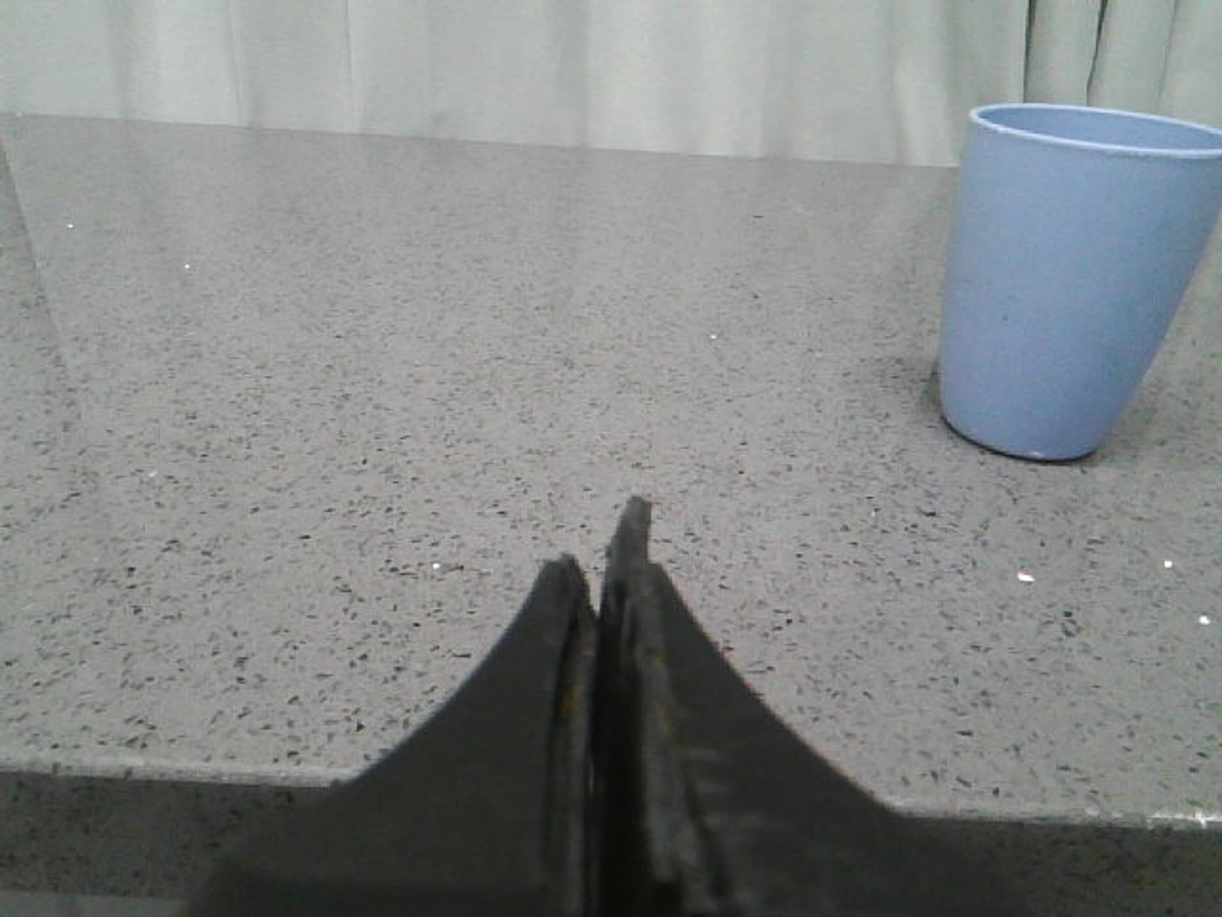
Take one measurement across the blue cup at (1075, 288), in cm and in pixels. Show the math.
Real span ≈ 12.1 cm
Endpoints: (1052, 461), (1100, 109)
Span in the image = √((1100 - 1052)² + (461 - 109)²) = 355 px
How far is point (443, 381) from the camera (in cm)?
35.5
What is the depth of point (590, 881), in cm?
8.7
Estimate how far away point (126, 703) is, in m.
0.202
